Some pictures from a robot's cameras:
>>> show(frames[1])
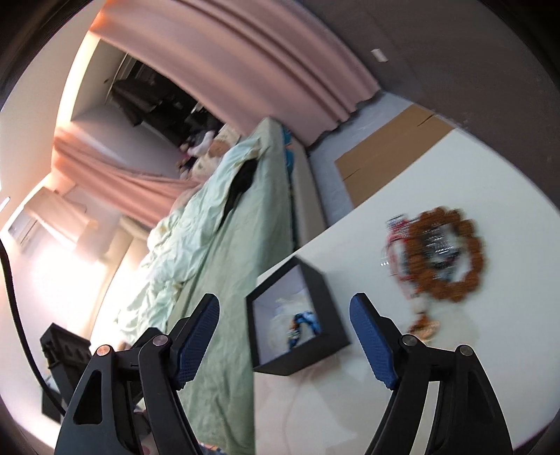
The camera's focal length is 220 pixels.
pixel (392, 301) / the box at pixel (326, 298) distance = 7.8 cm
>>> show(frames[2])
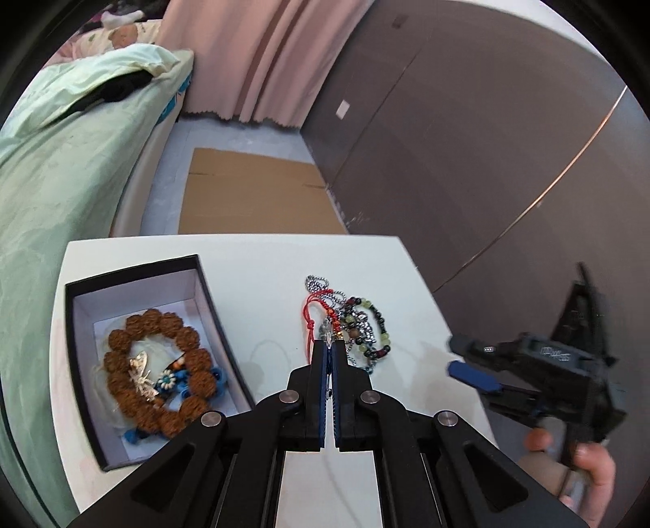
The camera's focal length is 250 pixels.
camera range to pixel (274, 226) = 91.3 cm
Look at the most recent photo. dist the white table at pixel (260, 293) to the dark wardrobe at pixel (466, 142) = 71.2 cm
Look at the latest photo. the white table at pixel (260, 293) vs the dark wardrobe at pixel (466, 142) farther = the dark wardrobe
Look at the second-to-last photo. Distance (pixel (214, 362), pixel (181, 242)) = 72.8 cm
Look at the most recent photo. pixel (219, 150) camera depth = 104.6 cm
